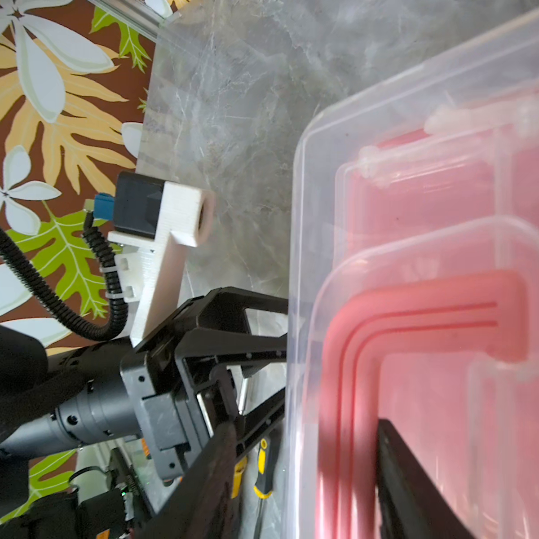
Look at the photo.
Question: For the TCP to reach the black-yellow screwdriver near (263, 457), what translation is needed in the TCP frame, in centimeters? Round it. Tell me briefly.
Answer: Roughly 3cm left, 19cm down and 12cm forward.

